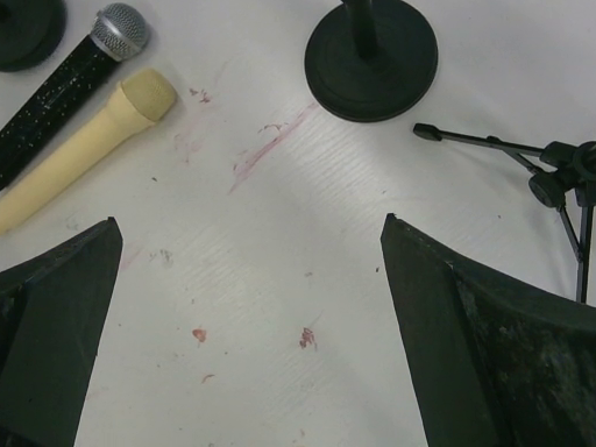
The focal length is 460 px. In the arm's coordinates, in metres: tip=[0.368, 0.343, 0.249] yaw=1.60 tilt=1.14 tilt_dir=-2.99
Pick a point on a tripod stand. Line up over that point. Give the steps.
Tripod stand: at (586, 167)
Going straight down, the gripper lands at: (341, 263)
Gap right in the picture ≈ 0.149 m
Gap up in the picture ≈ 0.044 m
Picture right, in the arm's axes = (cos(yaw), sin(yaw)) = (cos(1.60), sin(1.60)) = (-0.029, 1.000)
Picture up, in the arm's axes = (-sin(yaw), cos(yaw)) = (-1.000, -0.029)
Move = gap right × picture right + gap up × picture up = 0.149 × (-0.029, 1.000) + 0.044 × (-1.000, -0.029) = (-0.048, 0.148) m
Target = tip + move = (0.368, 0.343) + (-0.048, 0.148) = (0.320, 0.491) m
Length of the move = √((-0.048)² + 0.148²) = 0.156 m
Lined up already (within 0.02 m)? 0.156 ≥ 0.02, so no
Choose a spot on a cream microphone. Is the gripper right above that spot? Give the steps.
Cream microphone: at (141, 100)
Going straight down, the gripper lands at: (341, 263)
Gap right in the picture ≈ -0.162 m
Gap up in the picture ≈ 0.142 m
Picture right, in the arm's axes = (cos(yaw), sin(yaw)) = (cos(1.60), sin(1.60)) = (-0.029, 1.000)
Picture up, in the arm's axes = (-sin(yaw), cos(yaw)) = (-1.000, -0.029)
Move = gap right × picture right + gap up × picture up = -0.162 × (-0.029, 1.000) + 0.142 × (-1.000, -0.029) = (-0.137, -0.166) m
Target = tip + move = (0.368, 0.343) + (-0.137, -0.166) = (0.231, 0.177) m
Length of the move = √((-0.137)² + (-0.166)²) = 0.215 m
Lined up (within 0.02 m)? 0.215 ≥ 0.02, so no
